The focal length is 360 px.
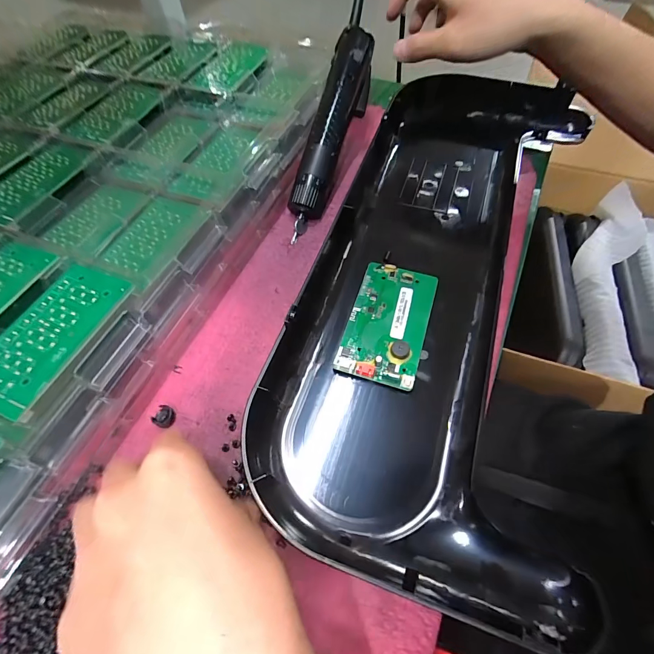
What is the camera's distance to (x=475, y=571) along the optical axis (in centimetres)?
20.1

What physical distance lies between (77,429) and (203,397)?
0.08 meters

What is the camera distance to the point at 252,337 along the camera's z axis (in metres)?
0.29

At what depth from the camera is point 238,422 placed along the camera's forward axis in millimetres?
260

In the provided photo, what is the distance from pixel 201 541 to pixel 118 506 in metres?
0.04

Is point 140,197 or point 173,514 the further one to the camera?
point 140,197

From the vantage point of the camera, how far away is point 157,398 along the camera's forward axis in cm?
27.2

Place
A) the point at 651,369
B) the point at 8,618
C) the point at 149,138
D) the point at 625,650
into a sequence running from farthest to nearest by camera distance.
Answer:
the point at 651,369, the point at 149,138, the point at 625,650, the point at 8,618

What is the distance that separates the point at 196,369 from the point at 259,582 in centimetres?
19.0

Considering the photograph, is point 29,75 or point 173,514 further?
point 29,75

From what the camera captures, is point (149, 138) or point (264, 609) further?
point (149, 138)

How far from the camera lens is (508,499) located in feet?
1.30

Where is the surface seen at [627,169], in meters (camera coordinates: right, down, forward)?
(0.611, -0.320, 0.741)

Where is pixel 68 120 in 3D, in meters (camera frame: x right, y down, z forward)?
(-0.266, -0.212, 0.375)

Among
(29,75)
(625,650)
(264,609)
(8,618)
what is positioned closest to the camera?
(264,609)

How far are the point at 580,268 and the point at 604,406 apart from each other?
12.12 inches

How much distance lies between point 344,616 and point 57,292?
0.28 metres

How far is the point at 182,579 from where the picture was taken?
11.4cm

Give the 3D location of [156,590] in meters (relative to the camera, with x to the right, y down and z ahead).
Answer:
(-0.053, 0.082, 0.113)

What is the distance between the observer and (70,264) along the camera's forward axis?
0.888ft

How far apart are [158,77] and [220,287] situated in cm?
28.4

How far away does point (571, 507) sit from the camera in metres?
0.36

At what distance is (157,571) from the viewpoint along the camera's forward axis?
0.381 feet
